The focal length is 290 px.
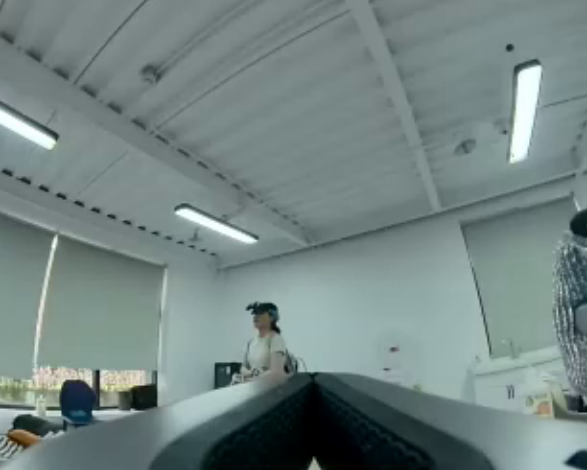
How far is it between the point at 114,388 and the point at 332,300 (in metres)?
3.134

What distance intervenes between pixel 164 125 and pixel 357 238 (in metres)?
2.762

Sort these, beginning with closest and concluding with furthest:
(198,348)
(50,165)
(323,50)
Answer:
(323,50) → (50,165) → (198,348)

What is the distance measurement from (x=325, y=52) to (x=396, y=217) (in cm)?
239.6

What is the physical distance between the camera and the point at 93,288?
10.863ft

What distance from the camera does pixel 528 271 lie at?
2.672 meters

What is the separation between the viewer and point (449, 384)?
2726mm

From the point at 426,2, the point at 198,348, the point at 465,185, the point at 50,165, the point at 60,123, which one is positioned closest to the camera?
the point at 426,2

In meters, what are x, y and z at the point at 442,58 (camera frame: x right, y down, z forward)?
(0.973, -1.179, 1.589)

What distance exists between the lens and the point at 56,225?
118.01 inches

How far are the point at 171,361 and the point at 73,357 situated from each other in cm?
135.7

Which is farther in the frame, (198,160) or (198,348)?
(198,348)

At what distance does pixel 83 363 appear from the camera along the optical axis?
9.841 feet

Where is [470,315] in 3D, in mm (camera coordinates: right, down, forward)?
(1972, 919, 2840)

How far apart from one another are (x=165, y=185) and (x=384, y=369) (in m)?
3.127

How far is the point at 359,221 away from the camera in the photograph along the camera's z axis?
3.779 m

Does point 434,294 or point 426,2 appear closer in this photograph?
point 426,2

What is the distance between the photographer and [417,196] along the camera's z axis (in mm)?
3344

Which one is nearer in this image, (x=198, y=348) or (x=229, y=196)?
(x=229, y=196)

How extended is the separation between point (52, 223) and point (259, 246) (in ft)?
9.370

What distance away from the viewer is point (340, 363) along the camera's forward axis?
3.451 m

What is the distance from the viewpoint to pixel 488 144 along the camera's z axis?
7.869ft

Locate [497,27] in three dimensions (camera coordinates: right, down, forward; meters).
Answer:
(1.261, -1.308, 1.316)
